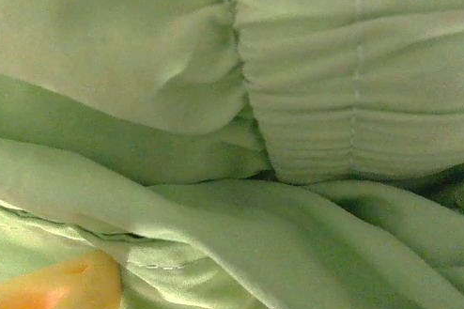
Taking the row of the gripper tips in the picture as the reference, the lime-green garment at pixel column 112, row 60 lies above it.
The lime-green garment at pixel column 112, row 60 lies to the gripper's left.
